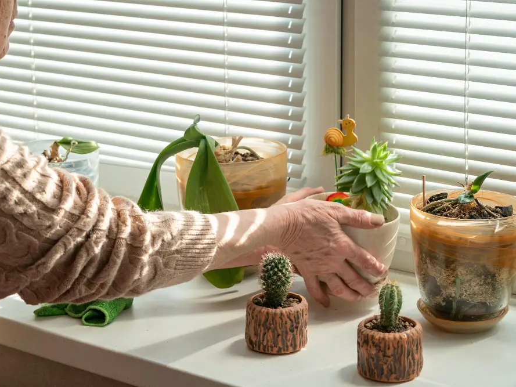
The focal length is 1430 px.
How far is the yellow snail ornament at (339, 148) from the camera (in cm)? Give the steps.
Endpoints: (347, 115), (335, 176)
Real span: about 7.6 cm
Span in pixels = sqrt((347 - 335)^2 + (176 - 115)^2) = 62 px
Depth = focal length * real span / span in pixels = 1430 * 7.6 / 62 = 175.3 cm
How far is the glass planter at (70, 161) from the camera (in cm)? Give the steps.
Endpoints: (25, 142), (99, 174)
Real span: about 11.1 cm
Span in pixels = sqrt((99 - 25)^2 + (174 - 142)^2) = 81 px
Depth = focal length * real span / span in pixels = 1430 * 11.1 / 81 = 196.0 cm
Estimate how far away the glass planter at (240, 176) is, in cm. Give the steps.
Endpoints: (175, 171), (287, 171)
Real span: about 14.0 cm
Span in pixels = 287 - 175 = 112 px
Depth = focal length * real span / span in pixels = 1430 * 14.0 / 112 = 178.8 cm
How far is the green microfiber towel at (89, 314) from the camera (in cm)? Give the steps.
Endpoints: (34, 313), (132, 305)
Real span: about 12.0 cm
Span in pixels = sqrt((132 - 34)^2 + (313 - 305)^2) = 98 px
Depth = focal length * real span / span in pixels = 1430 * 12.0 / 98 = 175.1 cm
